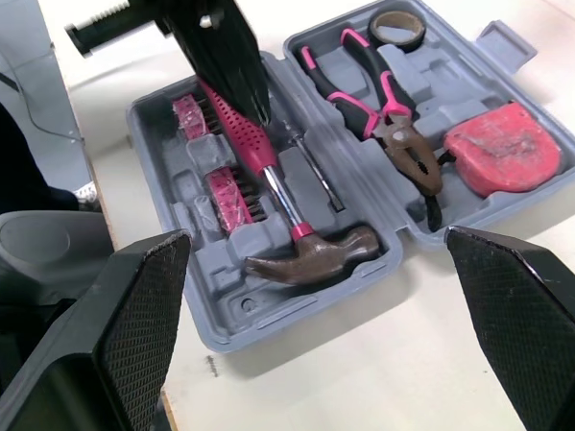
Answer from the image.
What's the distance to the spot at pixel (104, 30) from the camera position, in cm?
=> 18.3 cm.
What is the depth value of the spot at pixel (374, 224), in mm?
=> 221 mm.
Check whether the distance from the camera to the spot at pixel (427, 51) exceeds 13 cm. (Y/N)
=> Y.
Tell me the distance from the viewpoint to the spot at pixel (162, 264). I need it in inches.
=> 3.3 in.
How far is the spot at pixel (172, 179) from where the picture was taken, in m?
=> 0.262 m.
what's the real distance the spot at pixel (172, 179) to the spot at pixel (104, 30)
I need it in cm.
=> 10.4 cm.
